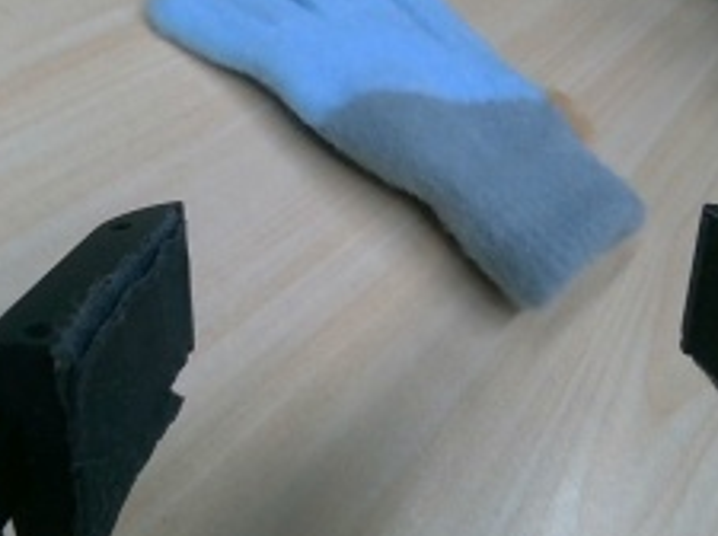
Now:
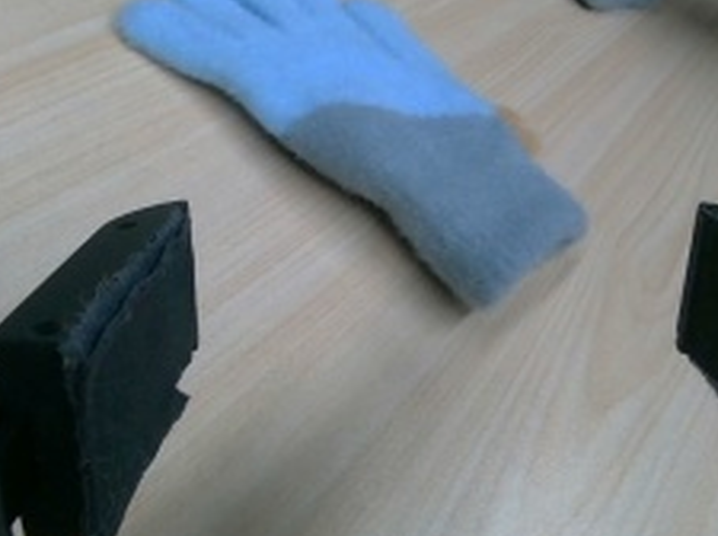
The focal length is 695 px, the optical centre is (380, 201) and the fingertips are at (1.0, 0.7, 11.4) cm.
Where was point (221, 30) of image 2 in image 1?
[255, 15]
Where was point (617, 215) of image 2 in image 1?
[675, 204]
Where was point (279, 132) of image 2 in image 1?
[316, 123]
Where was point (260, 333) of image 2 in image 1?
[299, 337]
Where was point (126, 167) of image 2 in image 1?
[157, 164]
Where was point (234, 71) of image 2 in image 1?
[268, 59]
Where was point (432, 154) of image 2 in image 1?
[478, 143]
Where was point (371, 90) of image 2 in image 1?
[413, 76]
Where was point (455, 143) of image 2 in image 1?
[502, 131]
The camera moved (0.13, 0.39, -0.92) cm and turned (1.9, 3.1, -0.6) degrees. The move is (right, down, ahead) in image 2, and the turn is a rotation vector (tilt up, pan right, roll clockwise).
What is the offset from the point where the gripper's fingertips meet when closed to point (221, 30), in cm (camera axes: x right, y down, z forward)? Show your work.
Same point in image 1: (255, 15)
Lens distortion: small
With the camera's turn undone = (255, 15) rotated by (-1.9, -3.1, 0.6) degrees = (219, 36)
Parallax in y = 36 - 30 = 6 px, too small to triangulate
Depth ≈ 18.4 cm
Right of the camera = (x - centre x) * depth / focal length = (221 - 380) * 18.4 / 695 = -4.2 cm
Down from the camera = (y - centre y) * depth / focal length = (30 - 201) * 18.4 / 695 = -4.5 cm
Offset = (right, down, depth) - fingertips = (-4.2, -4.5, 18.4) - (1.0, 0.7, 11.4) = (-5.2, -5.2, 7.0) cm
Between the fingers? no
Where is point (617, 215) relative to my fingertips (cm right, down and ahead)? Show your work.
Same point in image 1: (675, 204)
Lens distortion: small
With the camera's turn undone = (675, 204) rotated by (-1.9, -3.1, 0.6) degrees = (632, 230)
Parallax in x = 632 - 617 = 15 px
Pixels from centre = 632 - 380 = 252 px
Depth = (focal length * move right - pixels from centre * move ahead) / parallax = (695 * 0.13 - 252 * (-0.92)) / 15 = (90.35 - (-231.84)) / 15 = 322.19 / 15 = 21.5 cm
Right of the camera = (x - centre x) * depth / focal length = (617 - 380) * 21.5 / 695 = 7.3 cm
Down from the camera = (y - centre y) * depth / focal length = (215 - 201) * 21.5 / 695 = 0.4 cm
Offset = (right, down, depth) - fingertips = (7.3, 0.4, 21.5) - (1.0, 0.7, 11.4) = (6.3, -0.3, 10.1) cm
Between the fingers? no
